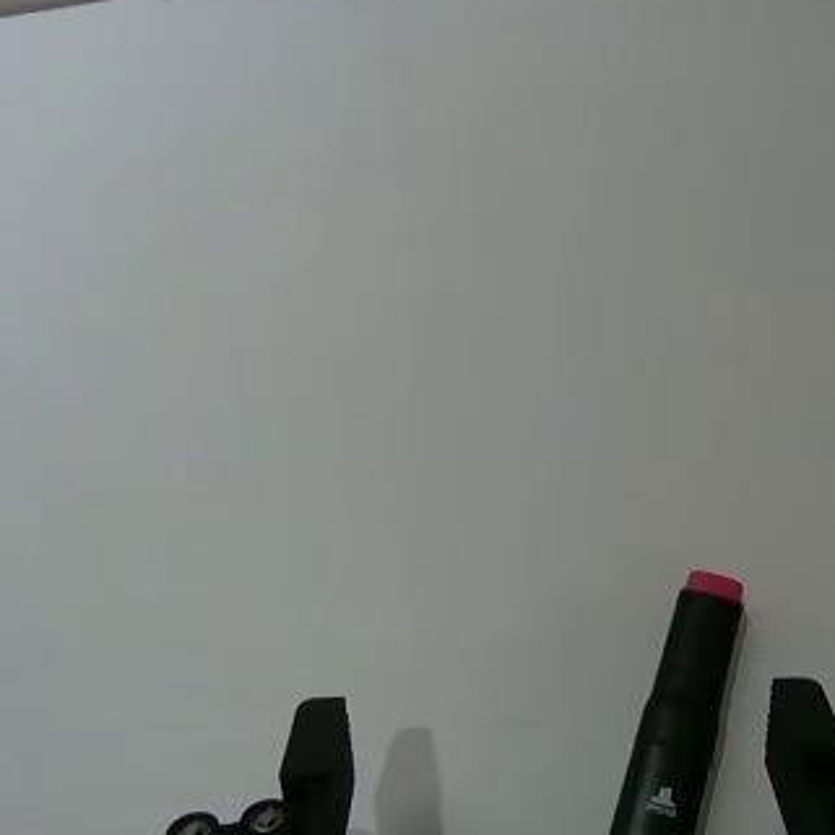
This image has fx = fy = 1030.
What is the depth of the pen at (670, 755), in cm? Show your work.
Actual size ~ 1.7 cm
Opposite edges: (632, 745), (715, 768)
Apparent size = sqrt((715 - 632)**2 + (768 - 745)**2) = 86 px
Distance = focal length * actual size / apparent size = 1030 * 1.7 / 86 = 20.4 cm
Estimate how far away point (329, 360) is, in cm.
26.7
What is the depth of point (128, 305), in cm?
28.0
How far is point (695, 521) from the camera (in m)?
0.239
